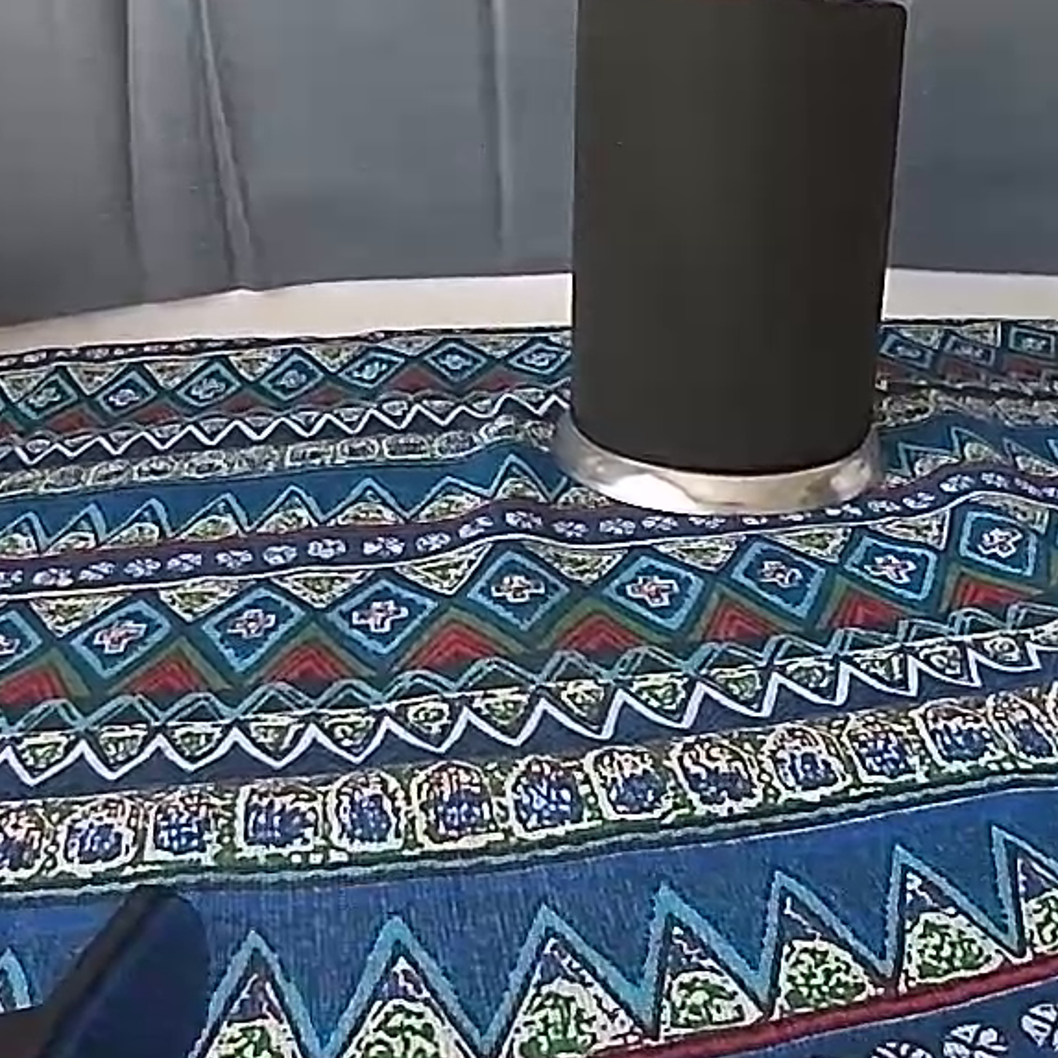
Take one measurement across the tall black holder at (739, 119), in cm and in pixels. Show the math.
True size ≈ 10.1 cm
Opposite edges: (573, 240), (886, 260)
Size in the image = √((886 - 573)² + (260 - 240)²) = 314 px
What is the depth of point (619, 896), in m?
0.207
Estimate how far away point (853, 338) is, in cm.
36.1
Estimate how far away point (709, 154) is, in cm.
32.0
